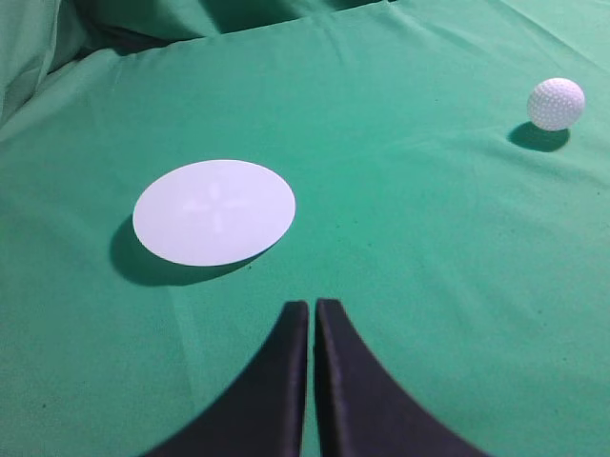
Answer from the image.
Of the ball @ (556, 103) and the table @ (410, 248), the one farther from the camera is the ball.
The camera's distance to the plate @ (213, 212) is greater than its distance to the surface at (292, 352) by 0.26 meters.
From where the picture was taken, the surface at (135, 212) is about 0.35 meters away.
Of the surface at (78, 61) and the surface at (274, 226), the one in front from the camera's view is the surface at (274, 226).
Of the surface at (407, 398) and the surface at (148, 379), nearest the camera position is the surface at (407, 398).
